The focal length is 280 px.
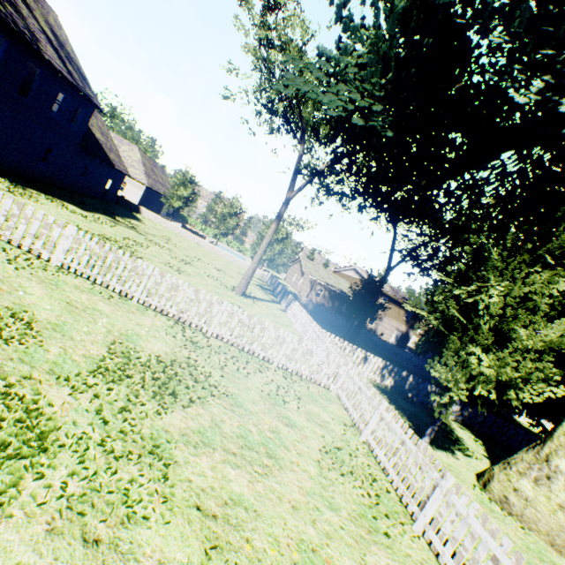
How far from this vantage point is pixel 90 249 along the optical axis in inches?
330

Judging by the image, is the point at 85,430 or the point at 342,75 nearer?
the point at 85,430

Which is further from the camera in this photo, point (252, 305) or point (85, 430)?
point (252, 305)

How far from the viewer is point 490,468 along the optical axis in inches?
362

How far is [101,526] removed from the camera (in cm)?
296

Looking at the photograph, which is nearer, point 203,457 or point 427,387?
point 203,457

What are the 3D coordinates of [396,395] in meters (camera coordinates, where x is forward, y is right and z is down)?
(15.02, 6.08, 5.99)

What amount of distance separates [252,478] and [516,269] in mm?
9299

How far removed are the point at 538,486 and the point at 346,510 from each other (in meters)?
7.38

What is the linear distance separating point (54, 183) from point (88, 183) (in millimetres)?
4427

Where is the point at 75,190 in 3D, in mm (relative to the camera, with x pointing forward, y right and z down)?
(24672, -18080, -8057)

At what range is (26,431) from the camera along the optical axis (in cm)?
342

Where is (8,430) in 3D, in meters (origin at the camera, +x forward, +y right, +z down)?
(3.32, -3.22, 1.74)

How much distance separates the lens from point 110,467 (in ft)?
11.7

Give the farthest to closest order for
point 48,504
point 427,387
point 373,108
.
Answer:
point 427,387 → point 373,108 → point 48,504

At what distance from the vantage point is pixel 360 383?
9.17 m

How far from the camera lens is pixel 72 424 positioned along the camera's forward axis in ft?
12.8

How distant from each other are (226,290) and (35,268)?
35.8ft

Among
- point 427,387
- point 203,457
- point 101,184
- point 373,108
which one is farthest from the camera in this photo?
point 101,184

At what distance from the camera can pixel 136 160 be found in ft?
133

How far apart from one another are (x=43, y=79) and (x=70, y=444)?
881 inches

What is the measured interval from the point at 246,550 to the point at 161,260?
1512cm

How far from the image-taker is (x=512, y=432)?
17.0m
